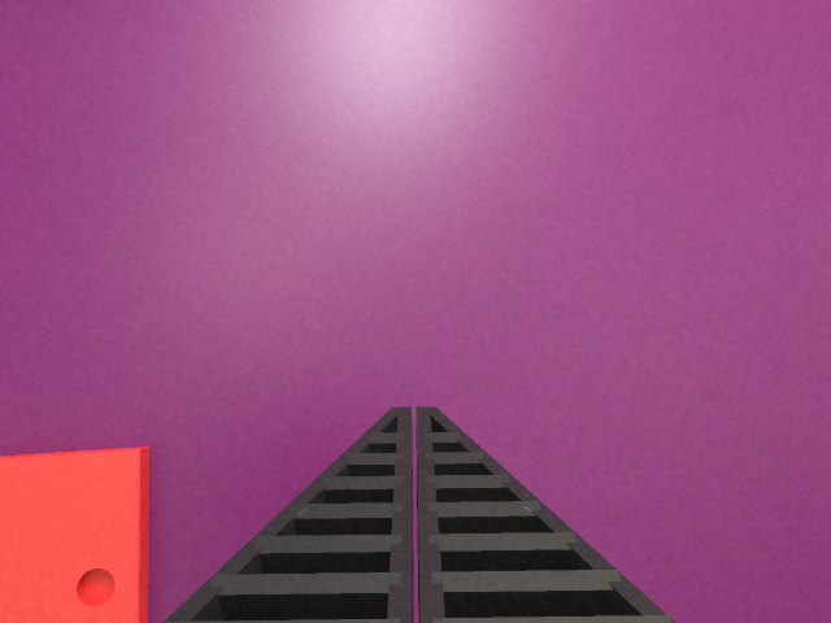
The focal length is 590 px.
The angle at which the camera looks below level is 76°.
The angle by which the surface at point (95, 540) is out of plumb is 90°.
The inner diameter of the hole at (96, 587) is 0.8 cm.
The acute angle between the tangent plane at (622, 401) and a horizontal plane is 0°.
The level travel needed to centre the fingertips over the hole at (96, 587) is 7.6 cm.
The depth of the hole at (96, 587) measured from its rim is 0.4 cm.
